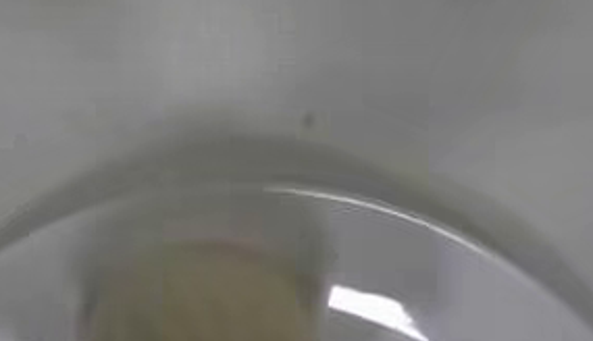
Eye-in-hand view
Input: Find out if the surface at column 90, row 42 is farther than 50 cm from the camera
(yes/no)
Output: No
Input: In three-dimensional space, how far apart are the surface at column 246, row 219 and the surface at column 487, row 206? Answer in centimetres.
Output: 9 cm
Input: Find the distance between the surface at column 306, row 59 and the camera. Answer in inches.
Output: 11 in
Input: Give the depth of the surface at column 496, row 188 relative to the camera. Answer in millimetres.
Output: 276 mm
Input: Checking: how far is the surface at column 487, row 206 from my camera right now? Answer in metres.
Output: 0.27 m
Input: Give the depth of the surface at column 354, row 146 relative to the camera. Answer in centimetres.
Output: 27 cm
